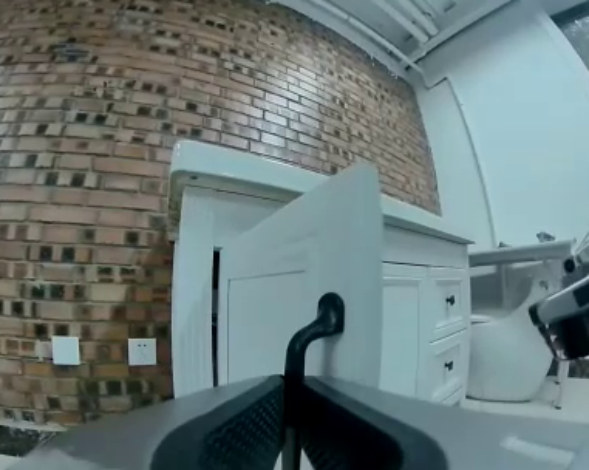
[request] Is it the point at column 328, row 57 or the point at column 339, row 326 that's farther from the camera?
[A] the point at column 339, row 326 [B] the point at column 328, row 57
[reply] [B]
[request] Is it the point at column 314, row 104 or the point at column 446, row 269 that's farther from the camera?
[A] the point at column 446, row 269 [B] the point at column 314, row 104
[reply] [B]
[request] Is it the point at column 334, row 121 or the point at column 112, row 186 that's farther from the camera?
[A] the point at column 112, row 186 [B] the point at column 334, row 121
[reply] [B]
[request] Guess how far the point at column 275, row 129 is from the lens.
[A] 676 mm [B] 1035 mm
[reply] [B]
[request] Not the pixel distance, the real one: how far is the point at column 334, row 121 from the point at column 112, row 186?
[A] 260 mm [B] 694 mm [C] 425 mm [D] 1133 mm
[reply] [D]
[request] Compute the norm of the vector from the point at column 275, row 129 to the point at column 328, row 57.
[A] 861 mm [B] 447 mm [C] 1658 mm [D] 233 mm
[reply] [A]
